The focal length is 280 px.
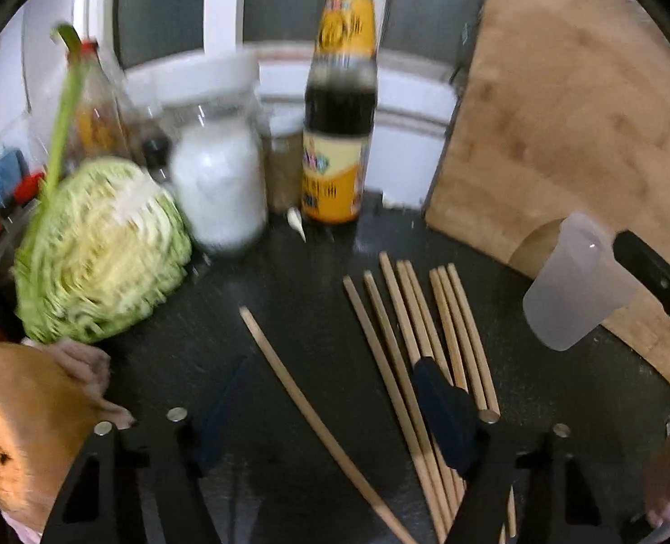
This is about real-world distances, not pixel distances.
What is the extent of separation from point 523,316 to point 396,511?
207mm

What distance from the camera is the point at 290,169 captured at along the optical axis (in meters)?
0.244

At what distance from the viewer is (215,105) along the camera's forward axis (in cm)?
14.1

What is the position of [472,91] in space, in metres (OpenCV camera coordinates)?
(0.128, -0.169, 0.196)

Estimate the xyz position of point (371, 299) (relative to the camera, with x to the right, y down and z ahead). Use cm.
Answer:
(2.9, 2.1, 21.8)

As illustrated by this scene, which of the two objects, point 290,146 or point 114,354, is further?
point 290,146

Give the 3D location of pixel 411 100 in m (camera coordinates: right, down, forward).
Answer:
(0.077, -0.174, 0.237)

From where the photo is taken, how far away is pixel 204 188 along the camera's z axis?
179 millimetres

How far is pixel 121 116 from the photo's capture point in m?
0.189

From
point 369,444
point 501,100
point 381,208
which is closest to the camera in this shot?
point 369,444

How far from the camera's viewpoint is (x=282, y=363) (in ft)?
0.574

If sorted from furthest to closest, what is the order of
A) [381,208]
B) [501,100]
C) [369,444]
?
1. [381,208]
2. [501,100]
3. [369,444]

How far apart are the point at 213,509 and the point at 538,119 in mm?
387

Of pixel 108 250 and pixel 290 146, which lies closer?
pixel 108 250

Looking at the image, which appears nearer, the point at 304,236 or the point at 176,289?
the point at 176,289

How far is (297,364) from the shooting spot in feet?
0.591

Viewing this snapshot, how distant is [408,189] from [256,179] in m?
0.175

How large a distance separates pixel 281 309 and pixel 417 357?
10.7 centimetres

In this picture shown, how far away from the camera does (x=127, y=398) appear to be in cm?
14.2

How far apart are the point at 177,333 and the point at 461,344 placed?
0.219m

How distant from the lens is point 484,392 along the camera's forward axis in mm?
169

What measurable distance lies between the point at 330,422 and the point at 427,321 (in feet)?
0.344

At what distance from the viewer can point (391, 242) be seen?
0.273 metres
